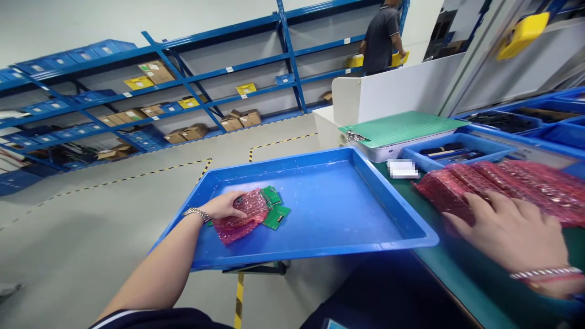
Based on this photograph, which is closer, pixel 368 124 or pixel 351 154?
pixel 351 154

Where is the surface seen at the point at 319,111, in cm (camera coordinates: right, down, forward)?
(16.9, -48.9, 96.9)

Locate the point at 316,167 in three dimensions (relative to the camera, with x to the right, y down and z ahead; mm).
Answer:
(79, 9, 518)

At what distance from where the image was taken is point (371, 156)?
0.489 metres

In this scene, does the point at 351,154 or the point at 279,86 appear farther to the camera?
the point at 279,86

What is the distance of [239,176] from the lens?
0.564 m

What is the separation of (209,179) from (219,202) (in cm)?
23.9

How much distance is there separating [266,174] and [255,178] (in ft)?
0.165

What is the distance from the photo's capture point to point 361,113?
0.531 m

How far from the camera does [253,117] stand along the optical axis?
3.003m

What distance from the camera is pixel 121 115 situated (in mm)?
2726

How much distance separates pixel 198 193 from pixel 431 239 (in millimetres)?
584

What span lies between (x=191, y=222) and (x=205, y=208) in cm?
4.2

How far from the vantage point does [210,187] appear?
0.523 m

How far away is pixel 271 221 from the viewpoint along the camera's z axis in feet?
1.246

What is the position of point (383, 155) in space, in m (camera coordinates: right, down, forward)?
(0.287, -0.043, 0.461)

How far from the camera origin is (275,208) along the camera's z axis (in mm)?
409

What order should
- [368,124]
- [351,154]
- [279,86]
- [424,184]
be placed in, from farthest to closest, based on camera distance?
[279,86] → [368,124] → [351,154] → [424,184]

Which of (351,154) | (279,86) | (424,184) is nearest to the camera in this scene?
(424,184)

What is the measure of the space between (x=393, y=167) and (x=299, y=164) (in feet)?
0.979

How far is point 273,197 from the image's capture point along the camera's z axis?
430mm

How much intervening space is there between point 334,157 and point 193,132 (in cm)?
349.3
